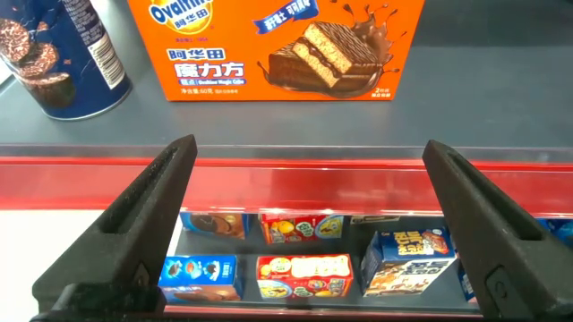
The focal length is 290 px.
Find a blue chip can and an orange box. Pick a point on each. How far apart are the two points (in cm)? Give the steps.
Blue chip can: pixel (58, 55), depth ≈ 18.8 cm
Orange box: pixel (263, 49), depth ≈ 20.1 cm
Gap in the image plane ≈ 13.2 cm
Depth gap = 20.1 - 18.8 = 1.3 cm
Total distance = sqrt(gap in the image plane^2 + depth gap^2) = sqrt(13.2^2 + 1.3^2) = 13.3 cm
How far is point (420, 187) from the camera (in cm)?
19.1
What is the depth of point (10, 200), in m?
0.21
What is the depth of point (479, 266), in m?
0.09
